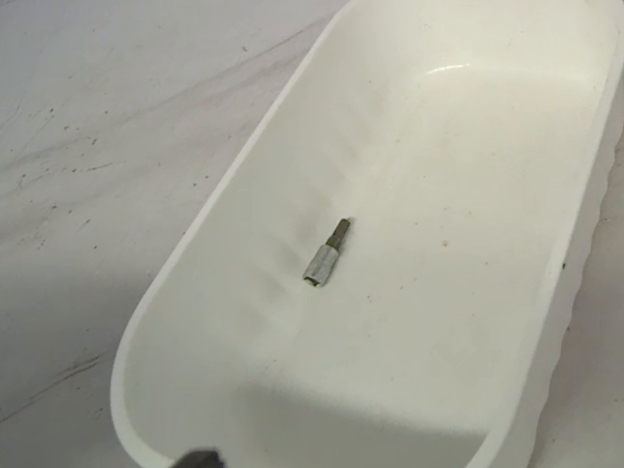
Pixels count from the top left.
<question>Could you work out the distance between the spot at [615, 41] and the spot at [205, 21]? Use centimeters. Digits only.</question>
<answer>36.1</answer>
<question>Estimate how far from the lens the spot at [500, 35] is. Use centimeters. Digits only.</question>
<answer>34.2</answer>
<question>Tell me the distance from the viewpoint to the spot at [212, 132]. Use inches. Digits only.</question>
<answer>18.2</answer>
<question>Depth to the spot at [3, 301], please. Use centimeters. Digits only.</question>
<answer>45.9</answer>
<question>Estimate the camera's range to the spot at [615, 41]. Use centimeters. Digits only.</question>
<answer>25.4</answer>
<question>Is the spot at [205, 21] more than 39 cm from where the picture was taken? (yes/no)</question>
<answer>Yes</answer>
